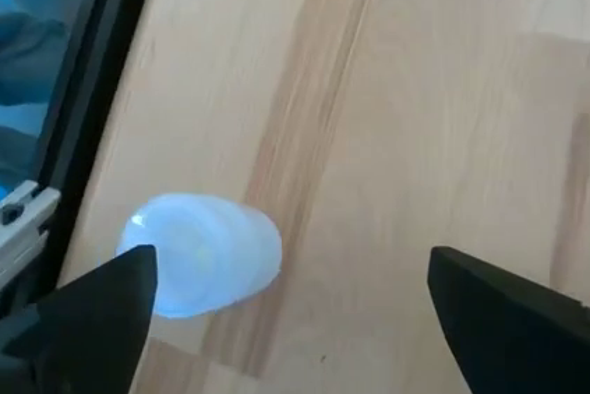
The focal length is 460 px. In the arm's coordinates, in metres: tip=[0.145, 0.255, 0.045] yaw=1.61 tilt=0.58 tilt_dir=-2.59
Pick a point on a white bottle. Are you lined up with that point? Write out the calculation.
White bottle: at (214, 239)
Going straight down, the gripper lands at: (335, 259)
Error right in the image ≈ -0.025 m
Error up in the image ≈ 0.006 m
Image right, in the arm's axes = (cos(yaw), sin(yaw)) = (cos(1.61), sin(1.61)) = (-0.039, 0.999)
Image up, in the arm's axes = (-sin(yaw), cos(yaw)) = (-0.999, -0.039)
Move = error right × image right + error up × image up = -0.025 × (-0.039, 0.999) + 0.006 × (-0.999, -0.039) = (-0.005, -0.025) m
Target = tip + move = (0.145, 0.255) + (-0.005, -0.025) = (0.140, 0.230) m
Distance to move = √((-0.005)² + (-0.025)²) = 0.025 m
Lined up (within 0.02 m)? 0.025 ≥ 0.02, so no
